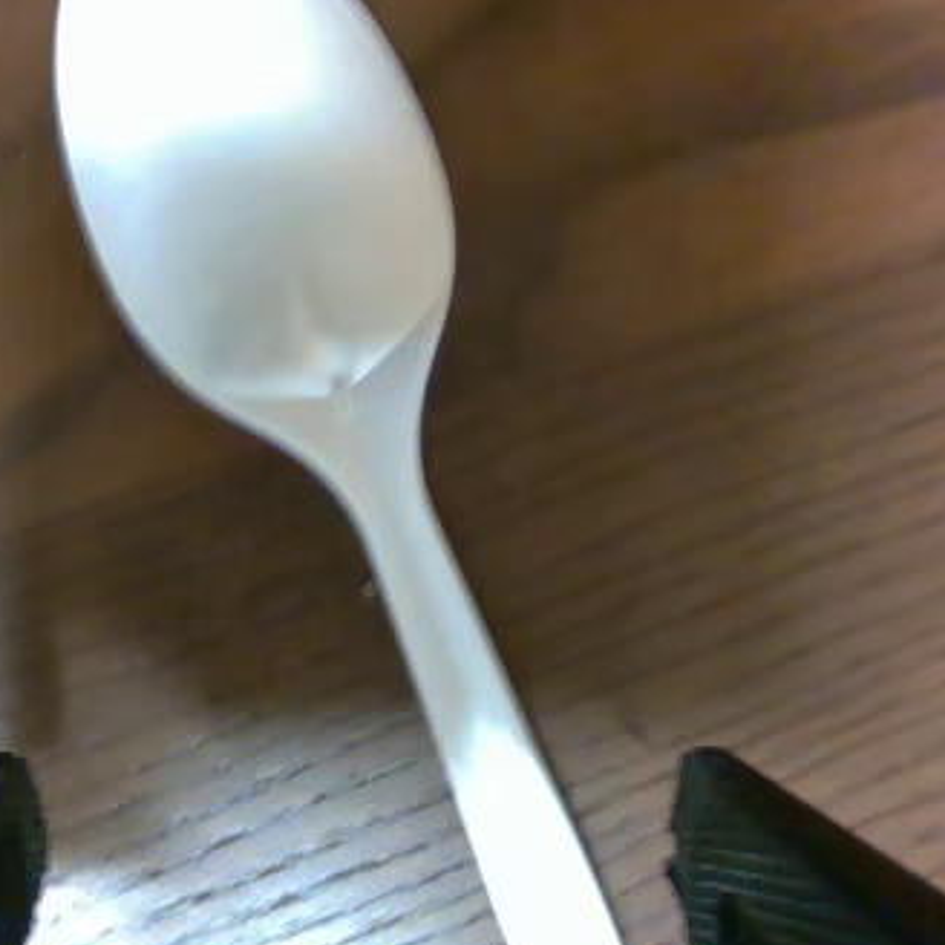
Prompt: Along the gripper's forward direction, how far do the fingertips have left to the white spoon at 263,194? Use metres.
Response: 0.030

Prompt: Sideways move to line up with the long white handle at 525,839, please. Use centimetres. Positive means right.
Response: +2.2

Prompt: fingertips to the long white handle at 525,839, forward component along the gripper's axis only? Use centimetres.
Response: 1.1

